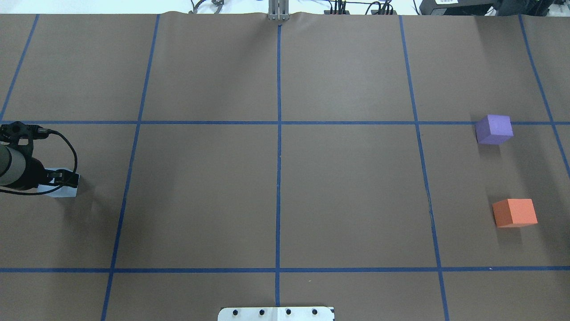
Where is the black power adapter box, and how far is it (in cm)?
(428, 7), 114.2 cm
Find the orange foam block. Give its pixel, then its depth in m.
(507, 213), 0.764 m
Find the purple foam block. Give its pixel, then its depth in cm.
(490, 129), 83.8 cm
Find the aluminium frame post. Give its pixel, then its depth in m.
(278, 10), 0.987 m
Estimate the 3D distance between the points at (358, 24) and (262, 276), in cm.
83.4
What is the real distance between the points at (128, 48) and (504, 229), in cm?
119.5
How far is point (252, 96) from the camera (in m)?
0.934
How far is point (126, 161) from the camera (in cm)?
85.4
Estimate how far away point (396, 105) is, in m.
0.929
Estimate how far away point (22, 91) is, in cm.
92.5
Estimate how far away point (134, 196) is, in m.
0.820
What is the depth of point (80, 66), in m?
0.957
